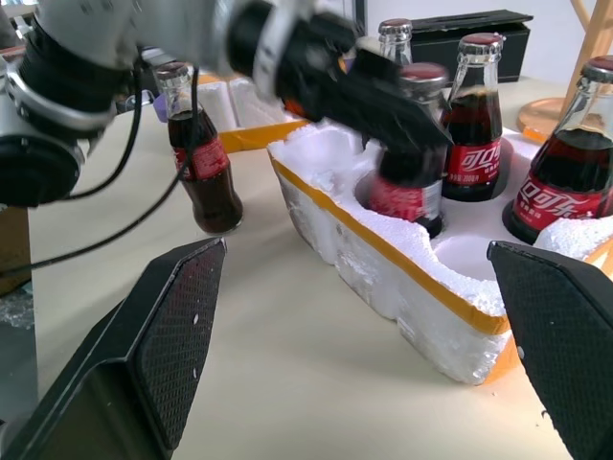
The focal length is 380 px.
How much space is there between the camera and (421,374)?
0.870 ft

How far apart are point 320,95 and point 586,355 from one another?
0.18m

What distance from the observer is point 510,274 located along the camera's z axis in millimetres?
91

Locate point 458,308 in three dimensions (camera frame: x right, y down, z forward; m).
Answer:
(0.084, 0.042, 0.204)

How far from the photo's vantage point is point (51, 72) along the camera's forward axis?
230 mm

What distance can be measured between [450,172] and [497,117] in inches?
2.08

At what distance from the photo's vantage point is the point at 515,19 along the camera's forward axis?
1.904 feet

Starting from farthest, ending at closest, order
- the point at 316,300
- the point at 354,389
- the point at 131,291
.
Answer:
the point at 316,300, the point at 354,389, the point at 131,291

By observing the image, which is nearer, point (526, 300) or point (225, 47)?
point (526, 300)

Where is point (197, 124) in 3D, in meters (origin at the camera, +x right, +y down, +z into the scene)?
(-0.097, -0.097, 0.346)

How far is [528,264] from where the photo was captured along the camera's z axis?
8.4cm

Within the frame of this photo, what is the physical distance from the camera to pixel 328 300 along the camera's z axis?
32.7cm

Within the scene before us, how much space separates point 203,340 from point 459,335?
0.18m

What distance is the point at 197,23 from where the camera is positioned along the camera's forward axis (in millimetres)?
205

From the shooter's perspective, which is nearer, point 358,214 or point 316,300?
point 358,214

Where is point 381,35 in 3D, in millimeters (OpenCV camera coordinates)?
(68, -169, 327)

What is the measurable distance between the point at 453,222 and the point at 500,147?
0.07m

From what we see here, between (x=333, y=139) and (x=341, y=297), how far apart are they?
150mm

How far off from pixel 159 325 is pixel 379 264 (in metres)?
0.22

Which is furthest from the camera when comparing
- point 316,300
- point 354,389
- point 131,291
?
point 316,300

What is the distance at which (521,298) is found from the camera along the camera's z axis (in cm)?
8.6

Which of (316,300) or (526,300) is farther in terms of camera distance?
(316,300)

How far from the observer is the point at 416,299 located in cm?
24.0
